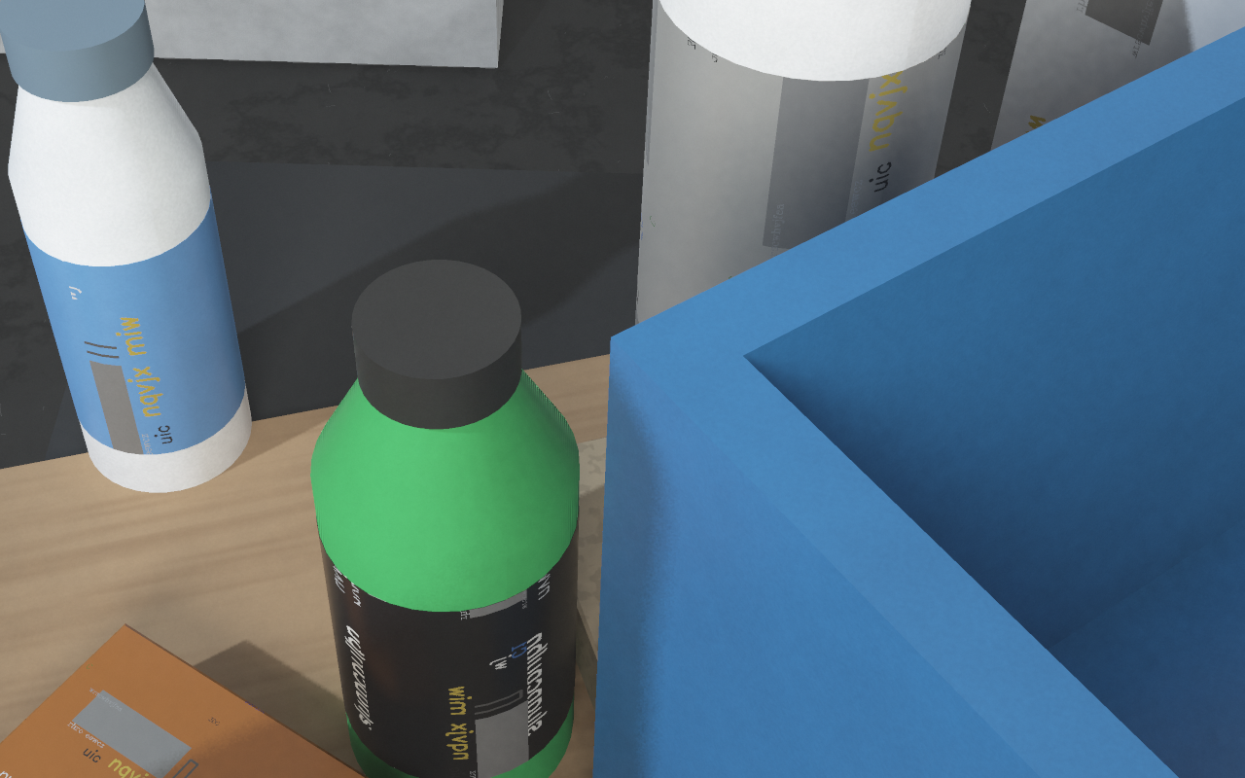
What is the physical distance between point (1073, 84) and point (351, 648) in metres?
0.241

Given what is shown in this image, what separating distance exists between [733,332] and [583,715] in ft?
0.578

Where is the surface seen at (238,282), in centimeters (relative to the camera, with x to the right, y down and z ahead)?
(-11.0, -3.1, 50.8)

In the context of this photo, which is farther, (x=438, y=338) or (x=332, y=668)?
(x=332, y=668)

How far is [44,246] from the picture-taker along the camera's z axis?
39.4cm

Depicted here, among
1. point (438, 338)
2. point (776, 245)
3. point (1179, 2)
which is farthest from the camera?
point (1179, 2)

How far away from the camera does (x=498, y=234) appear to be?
52.6cm

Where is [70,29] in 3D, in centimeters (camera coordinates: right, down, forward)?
(-11.3, -7.4, 36.3)

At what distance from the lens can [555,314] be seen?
504 millimetres

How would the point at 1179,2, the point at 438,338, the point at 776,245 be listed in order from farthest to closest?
the point at 1179,2 → the point at 776,245 → the point at 438,338

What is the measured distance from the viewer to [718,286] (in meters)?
0.265

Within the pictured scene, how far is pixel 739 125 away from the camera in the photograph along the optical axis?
14.90 inches

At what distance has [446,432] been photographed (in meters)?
0.316

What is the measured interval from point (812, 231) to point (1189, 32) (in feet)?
0.372

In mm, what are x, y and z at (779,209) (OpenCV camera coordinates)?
(35, -40, 391)

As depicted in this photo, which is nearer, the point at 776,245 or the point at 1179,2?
the point at 776,245

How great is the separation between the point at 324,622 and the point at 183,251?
95 mm

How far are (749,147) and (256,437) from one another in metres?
0.163

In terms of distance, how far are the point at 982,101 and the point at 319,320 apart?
1.294 m

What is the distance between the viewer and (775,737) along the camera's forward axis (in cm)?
26.8

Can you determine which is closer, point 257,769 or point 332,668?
point 257,769

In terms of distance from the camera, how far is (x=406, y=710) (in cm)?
36.3

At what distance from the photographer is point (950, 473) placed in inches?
12.81
